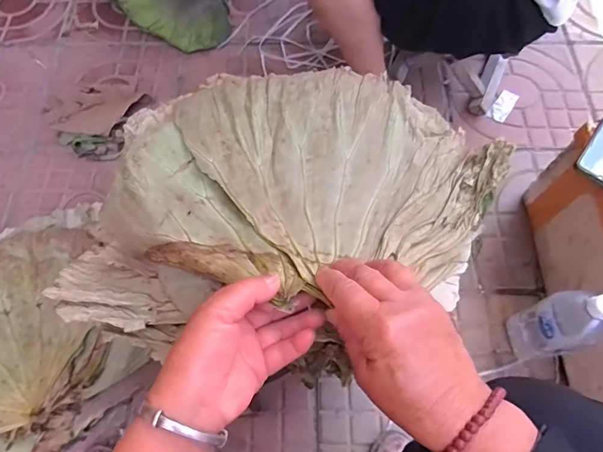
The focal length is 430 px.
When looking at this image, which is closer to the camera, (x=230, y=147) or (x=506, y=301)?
(x=230, y=147)

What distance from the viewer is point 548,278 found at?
798 millimetres

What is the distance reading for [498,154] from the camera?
499 mm

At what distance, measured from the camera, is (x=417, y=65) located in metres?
1.028

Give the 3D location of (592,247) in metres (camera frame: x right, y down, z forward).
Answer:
(0.447, 0.034, 0.682)

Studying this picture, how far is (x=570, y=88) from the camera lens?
1024mm

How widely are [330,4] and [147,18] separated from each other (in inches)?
23.84

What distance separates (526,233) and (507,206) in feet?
0.217

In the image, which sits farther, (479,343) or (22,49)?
(22,49)

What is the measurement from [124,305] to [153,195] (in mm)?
110

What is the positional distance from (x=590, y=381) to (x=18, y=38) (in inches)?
57.17

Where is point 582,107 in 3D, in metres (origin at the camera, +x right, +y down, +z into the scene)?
(0.633, -0.268, 1.001)

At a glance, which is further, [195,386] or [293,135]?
[293,135]

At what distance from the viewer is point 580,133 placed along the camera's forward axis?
0.714 meters

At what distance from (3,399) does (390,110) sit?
0.628 m

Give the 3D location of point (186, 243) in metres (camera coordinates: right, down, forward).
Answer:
(-0.101, 0.015, 0.369)

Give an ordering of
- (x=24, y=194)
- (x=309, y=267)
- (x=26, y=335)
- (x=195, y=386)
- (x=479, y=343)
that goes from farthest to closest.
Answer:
1. (x=24, y=194)
2. (x=479, y=343)
3. (x=26, y=335)
4. (x=309, y=267)
5. (x=195, y=386)

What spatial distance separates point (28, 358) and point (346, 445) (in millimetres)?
502

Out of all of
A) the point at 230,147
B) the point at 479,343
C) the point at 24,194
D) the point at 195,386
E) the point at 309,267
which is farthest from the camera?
the point at 24,194

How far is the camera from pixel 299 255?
0.362 m

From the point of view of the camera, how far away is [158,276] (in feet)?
1.344

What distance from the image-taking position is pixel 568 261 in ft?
2.425

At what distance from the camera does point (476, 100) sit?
38.10 inches
